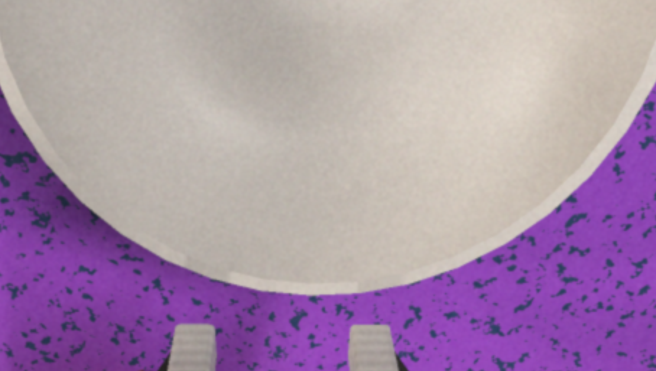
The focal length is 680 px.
Camera-to-bowl at pixel column 328, row 36 range? Round it. Answer: Roughly 15 cm from the viewpoint.
what is distance of the spot at pixel column 609, row 351 to the camera
Round it. Answer: That's 20 cm.
I want to know how far the spot at pixel column 473, row 277 is from the camera. Round it. Answer: Estimated at 19 cm.
What's the z-distance of the spot at pixel column 44, row 121 from the camera? Round it. Answer: The camera is 13 cm from the spot at pixel column 44, row 121.
Which has more distance from the camera: the spot at pixel column 223, row 136 or the spot at pixel column 218, row 315? Answer: That would be the spot at pixel column 218, row 315.
Calculate the distance from the spot at pixel column 609, row 351 to the bowl at pixel column 328, row 36. Round it. Answer: About 13 cm apart.
